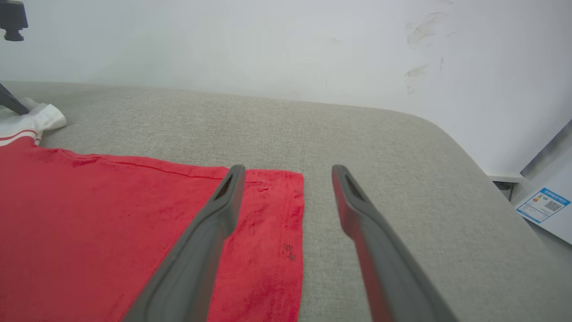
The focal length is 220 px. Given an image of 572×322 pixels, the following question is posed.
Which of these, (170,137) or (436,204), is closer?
(436,204)

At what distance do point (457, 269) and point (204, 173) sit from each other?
23.9cm

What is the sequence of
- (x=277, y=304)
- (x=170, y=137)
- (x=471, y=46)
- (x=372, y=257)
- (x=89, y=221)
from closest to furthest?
(x=372, y=257) → (x=277, y=304) → (x=89, y=221) → (x=170, y=137) → (x=471, y=46)

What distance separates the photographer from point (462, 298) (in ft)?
0.521

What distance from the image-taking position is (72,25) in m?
0.471

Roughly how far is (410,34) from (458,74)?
163 millimetres

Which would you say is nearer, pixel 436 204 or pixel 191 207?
pixel 191 207

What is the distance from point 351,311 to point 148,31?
2.022 ft

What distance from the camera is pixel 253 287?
14.8 centimetres

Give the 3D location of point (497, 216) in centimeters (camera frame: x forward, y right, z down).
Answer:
(22.4, 22.7, 6.2)

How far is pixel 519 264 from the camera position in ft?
0.605

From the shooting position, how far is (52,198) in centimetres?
18.1

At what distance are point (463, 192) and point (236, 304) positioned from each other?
0.263m

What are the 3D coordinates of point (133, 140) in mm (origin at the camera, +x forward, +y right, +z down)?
(246, -172, -21)

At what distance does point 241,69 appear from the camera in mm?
522

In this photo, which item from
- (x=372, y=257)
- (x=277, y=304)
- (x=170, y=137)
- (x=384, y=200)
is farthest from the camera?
(x=170, y=137)

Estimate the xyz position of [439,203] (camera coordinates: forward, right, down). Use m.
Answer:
(0.226, 0.163, 0.047)

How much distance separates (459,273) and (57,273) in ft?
0.990

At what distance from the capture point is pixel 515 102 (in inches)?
21.10

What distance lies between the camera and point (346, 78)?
52.4 cm

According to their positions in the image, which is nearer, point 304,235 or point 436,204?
point 304,235

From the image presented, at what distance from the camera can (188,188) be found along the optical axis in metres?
0.202

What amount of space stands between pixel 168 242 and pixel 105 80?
59.8cm
